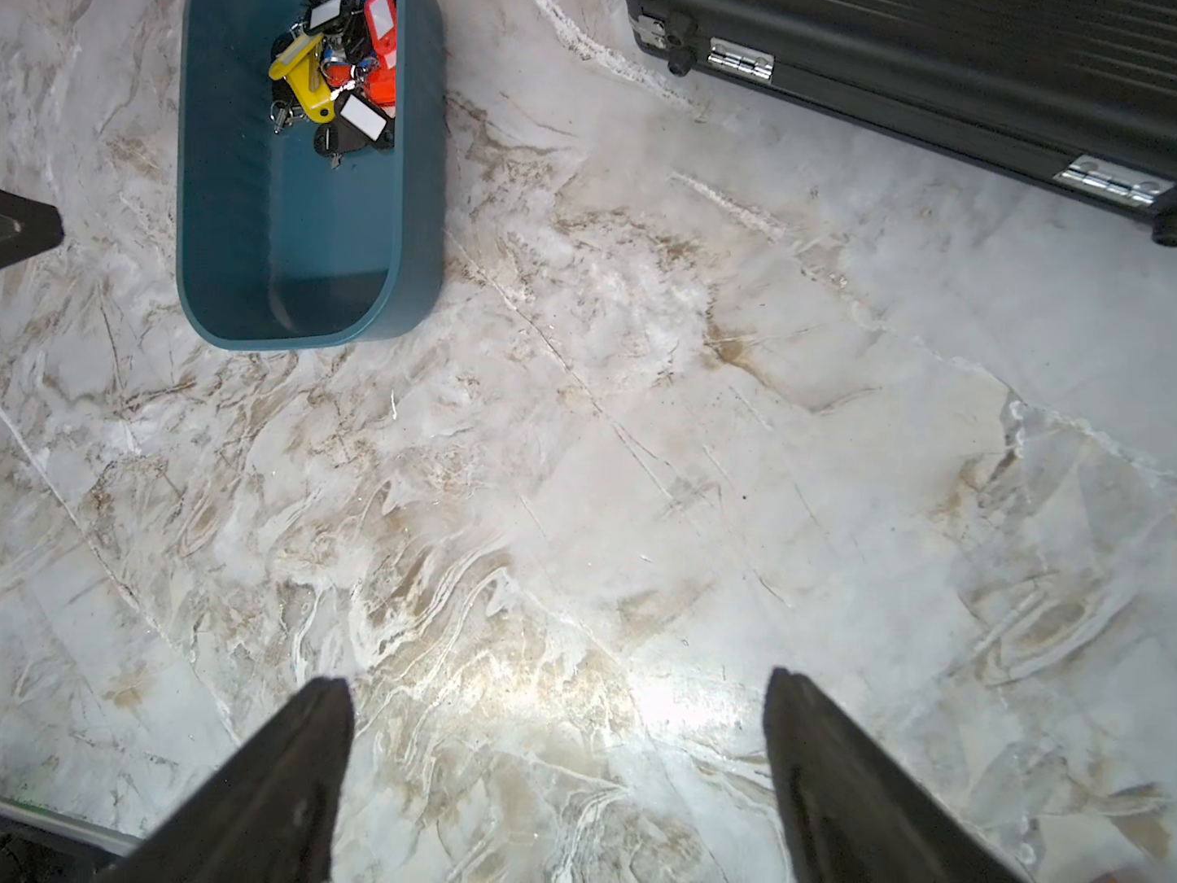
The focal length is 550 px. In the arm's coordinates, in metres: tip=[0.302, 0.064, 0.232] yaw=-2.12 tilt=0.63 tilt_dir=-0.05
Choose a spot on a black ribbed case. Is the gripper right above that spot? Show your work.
Black ribbed case: at (1017, 15)
Spot straight below the gripper: (696, 523)
Error right in the picture ≈ 0.130 m
Error up in the picture ≈ 0.196 m
Picture right, in the arm's axes = (cos(yaw), sin(yaw)) = (cos(-2.12), sin(-2.12)) = (-0.522, -0.853)
Picture up, in the arm's axes = (-sin(yaw), cos(yaw)) = (0.853, -0.522)
Move = error right × picture right + error up × picture up = 0.130 × (-0.522, -0.853) + 0.196 × (0.853, -0.522) = (0.099, -0.213) m
New position = tip + move = (0.302, 0.064) + (0.099, -0.213) = (0.401, -0.149) m
Length of the move = √(0.099² + (-0.213)²) = 0.235 m
Lined up (within 0.02 m)? 0.235 ≥ 0.02, so no
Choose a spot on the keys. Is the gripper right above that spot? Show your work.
Keys: at (341, 74)
Spot straight below the gripper: (696, 523)
Error right in the picture ≈ -0.227 m
Error up in the picture ≈ 0.271 m
Picture right, in the arm's axes = (cos(yaw), sin(yaw)) = (cos(-2.12), sin(-2.12)) = (-0.522, -0.853)
Picture up, in the arm's axes = (-sin(yaw), cos(yaw)) = (0.853, -0.522)
Move = error right × picture right + error up × picture up = -0.227 × (-0.522, -0.853) + 0.271 × (0.853, -0.522) = (0.350, 0.052) m
New position = tip + move = (0.302, 0.064) + (0.350, 0.052) = (0.652, 0.116) m
Length of the move = √(0.350² + 0.052²) = 0.354 m
Lined up (within 0.02 m)? 0.354 ≥ 0.02, so no
